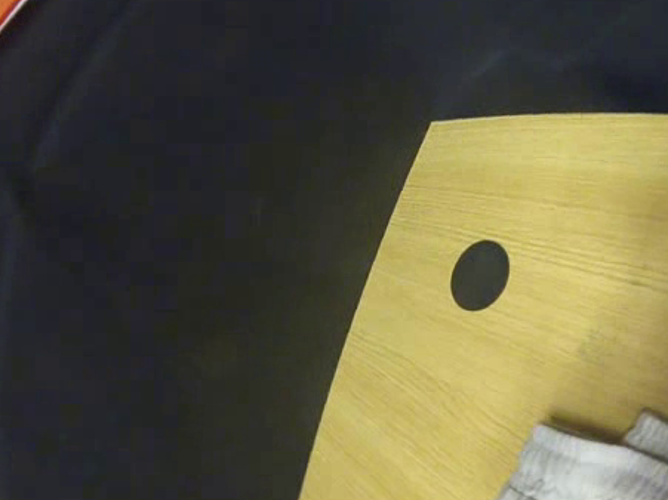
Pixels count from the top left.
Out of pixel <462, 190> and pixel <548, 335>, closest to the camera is pixel <548, 335>.
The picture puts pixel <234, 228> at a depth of 33.2 centimetres.
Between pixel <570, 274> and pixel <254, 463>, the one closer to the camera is pixel <570, 274>.
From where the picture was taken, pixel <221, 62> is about 28.6 centimetres away.
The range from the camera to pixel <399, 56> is 36.4 centimetres.
